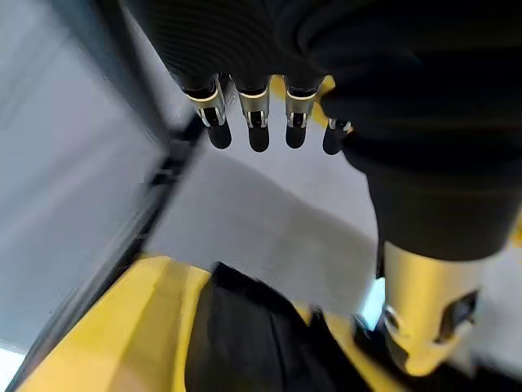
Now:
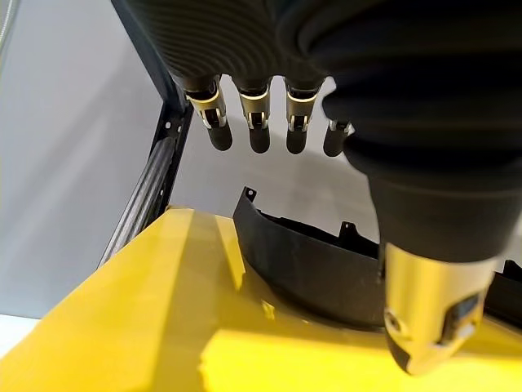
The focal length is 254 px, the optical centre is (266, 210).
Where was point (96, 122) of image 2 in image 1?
[101, 146]
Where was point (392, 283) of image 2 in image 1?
on the gripper
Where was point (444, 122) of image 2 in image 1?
on the gripper
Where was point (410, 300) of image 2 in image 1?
on the gripper
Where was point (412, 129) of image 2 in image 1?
on the gripper
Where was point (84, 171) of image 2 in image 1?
[78, 190]
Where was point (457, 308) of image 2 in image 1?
on the gripper
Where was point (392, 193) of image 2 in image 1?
on the gripper
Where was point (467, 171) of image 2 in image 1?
on the gripper
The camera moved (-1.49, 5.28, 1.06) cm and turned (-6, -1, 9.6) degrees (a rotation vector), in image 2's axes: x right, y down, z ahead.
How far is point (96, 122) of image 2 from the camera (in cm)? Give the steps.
Match in image 1: (101, 146)
Lens distortion: small
With the camera's turn undone = (101, 146) rotated by (6, 1, -9.6) degrees = (92, 147)
Shift in y = 147 - 122 = 25 px
Pixels from centre = 147 - 210 = -63 px
Depth = (focal length × move down - pixels from centre × move ahead) / shift = (254 × 5.28 - (-63) × 1.06) / 25 = (1341.12 - (-66.78)) / 25 = 1407.9 / 25 = 56.3 cm
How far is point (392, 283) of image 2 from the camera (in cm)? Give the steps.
Match in image 1: it moves with the camera, so can't triangulate
Estimated depth ≈ 7.2 cm
